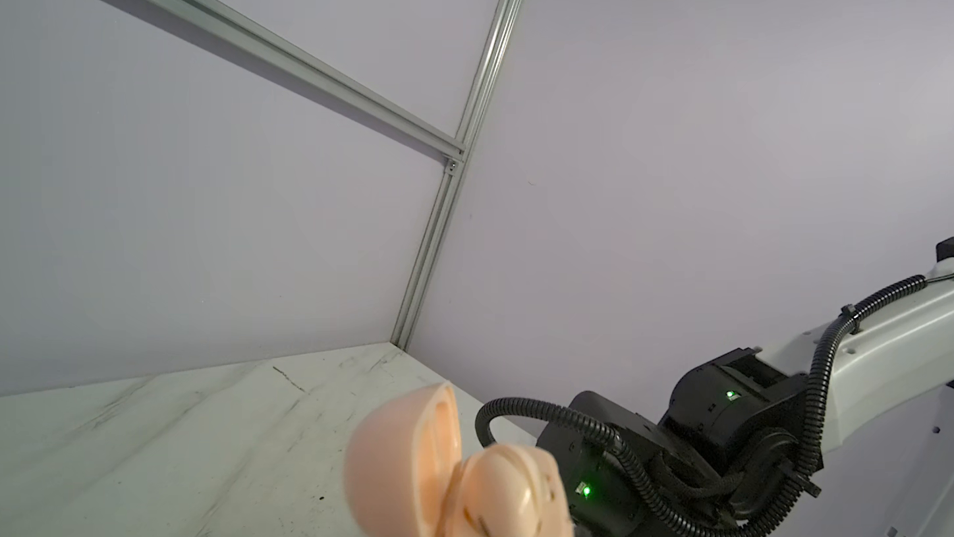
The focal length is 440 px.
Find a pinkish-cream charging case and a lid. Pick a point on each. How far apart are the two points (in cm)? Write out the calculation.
Pinkish-cream charging case: pixel (476, 515), depth ≈ 7.3 cm
Lid: pixel (405, 441), depth ≈ 7.6 cm
Gap across the image ≈ 1.6 cm
Depth gap = 7.6 − 7.3 = 0.3 cm
Distance = √(gap across the image² + depth gap²) = √(1.6² + 0.3²) = 1.6 cm
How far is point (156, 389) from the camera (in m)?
0.511
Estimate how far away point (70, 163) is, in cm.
41.4
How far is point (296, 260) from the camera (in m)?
0.675
